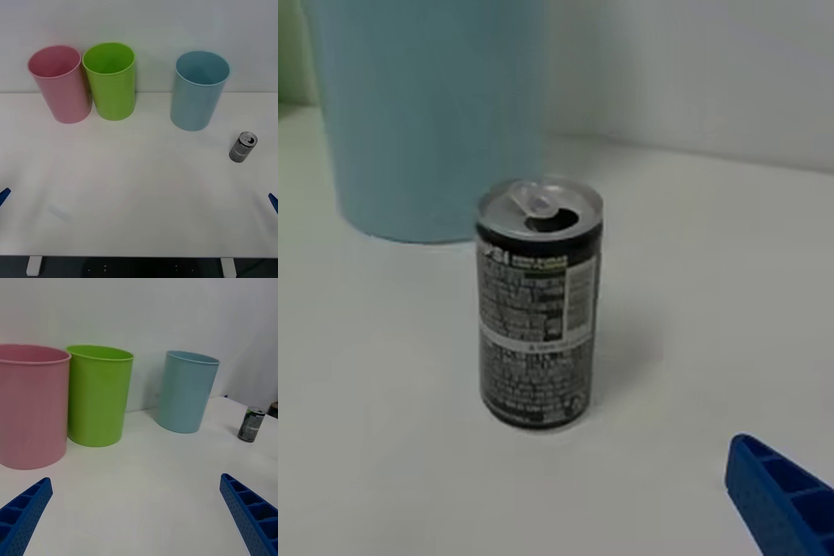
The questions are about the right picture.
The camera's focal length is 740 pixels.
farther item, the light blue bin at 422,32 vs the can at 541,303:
The light blue bin
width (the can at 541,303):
4.8 centimeters
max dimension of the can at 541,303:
10.9 centimeters
